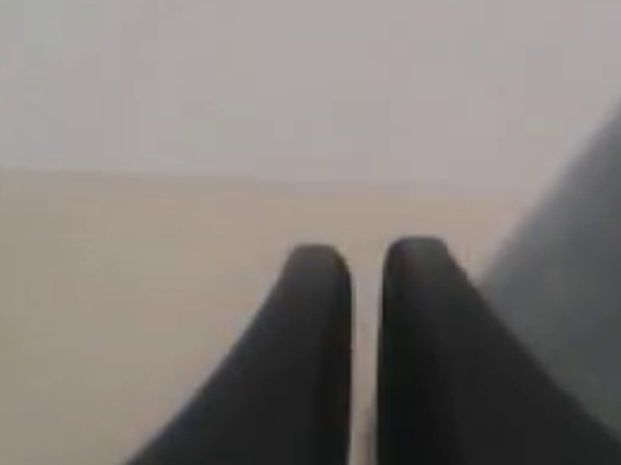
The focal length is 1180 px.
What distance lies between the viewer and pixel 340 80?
835 mm

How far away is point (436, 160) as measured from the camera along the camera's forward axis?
916 mm

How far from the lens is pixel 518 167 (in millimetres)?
943

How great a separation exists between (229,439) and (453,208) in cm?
85.1

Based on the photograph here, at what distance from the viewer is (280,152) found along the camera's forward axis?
85.2 cm

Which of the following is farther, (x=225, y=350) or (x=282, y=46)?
(x=282, y=46)

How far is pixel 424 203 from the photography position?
2.984ft

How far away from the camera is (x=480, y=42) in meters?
0.863

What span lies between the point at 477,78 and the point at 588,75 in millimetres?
101

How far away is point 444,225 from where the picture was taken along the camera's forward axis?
2.916 ft

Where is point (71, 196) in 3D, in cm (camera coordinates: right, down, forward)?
(-14.5, -2.3, 73.1)

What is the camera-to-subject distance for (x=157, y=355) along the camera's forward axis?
0.612 meters

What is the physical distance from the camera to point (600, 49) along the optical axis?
0.906m

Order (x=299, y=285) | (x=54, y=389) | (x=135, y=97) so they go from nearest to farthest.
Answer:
(x=299, y=285) < (x=54, y=389) < (x=135, y=97)

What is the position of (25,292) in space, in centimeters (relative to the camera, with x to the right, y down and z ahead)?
(-14.4, 2.9, 62.2)

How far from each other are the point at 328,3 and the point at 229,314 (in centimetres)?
23.7

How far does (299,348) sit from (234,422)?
0.012 metres

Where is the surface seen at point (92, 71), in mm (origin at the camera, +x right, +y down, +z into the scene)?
(-135, -100, 736)

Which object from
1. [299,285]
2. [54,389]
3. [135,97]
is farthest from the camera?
[135,97]

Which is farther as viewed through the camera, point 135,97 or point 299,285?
point 135,97

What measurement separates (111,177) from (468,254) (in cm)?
25.8

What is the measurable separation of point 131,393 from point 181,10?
267 millimetres
